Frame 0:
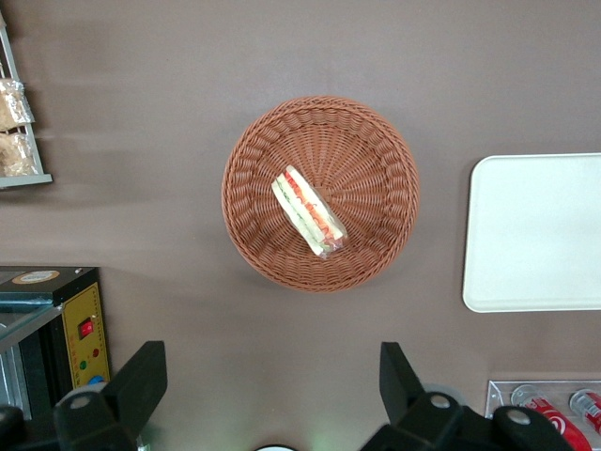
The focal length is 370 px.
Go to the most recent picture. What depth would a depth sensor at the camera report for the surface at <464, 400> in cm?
The camera is 67.5cm from the surface at <464, 400>.
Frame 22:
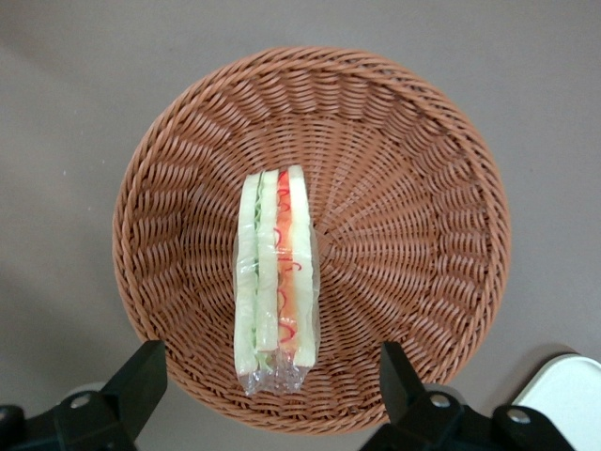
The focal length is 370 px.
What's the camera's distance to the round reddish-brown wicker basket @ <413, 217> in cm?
Roughly 30.4cm from the viewpoint.
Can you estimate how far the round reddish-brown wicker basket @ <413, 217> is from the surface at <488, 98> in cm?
Roughly 11.9cm in a straight line.
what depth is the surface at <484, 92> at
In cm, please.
It's roughly 30.4cm from the lens.
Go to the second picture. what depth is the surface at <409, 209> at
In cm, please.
It's about 30.4cm away.
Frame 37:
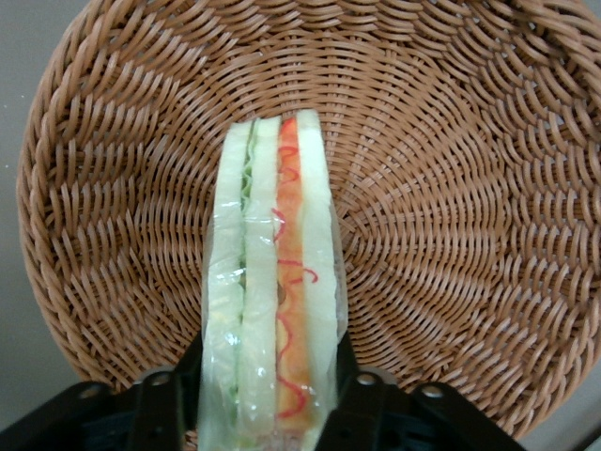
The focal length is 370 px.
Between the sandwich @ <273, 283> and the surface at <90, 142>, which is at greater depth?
I'd go with the surface at <90, 142>.
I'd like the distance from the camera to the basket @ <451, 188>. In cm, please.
That's 20.3cm.
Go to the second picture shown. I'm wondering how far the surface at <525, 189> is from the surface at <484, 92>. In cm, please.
9.1cm
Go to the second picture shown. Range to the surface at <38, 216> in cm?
It's roughly 32.0cm from the lens.
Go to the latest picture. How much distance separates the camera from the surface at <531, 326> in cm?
Estimated at 19.8cm.
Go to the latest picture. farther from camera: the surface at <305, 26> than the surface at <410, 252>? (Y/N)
N
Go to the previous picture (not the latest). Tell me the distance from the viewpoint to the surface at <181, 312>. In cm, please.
That's 30.7cm.
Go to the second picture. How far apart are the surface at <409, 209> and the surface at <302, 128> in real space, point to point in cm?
I'd say 11.1cm.
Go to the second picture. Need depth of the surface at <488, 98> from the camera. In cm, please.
Looks like 30.5cm.
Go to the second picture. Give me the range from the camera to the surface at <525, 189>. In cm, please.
31.6cm, roughly.
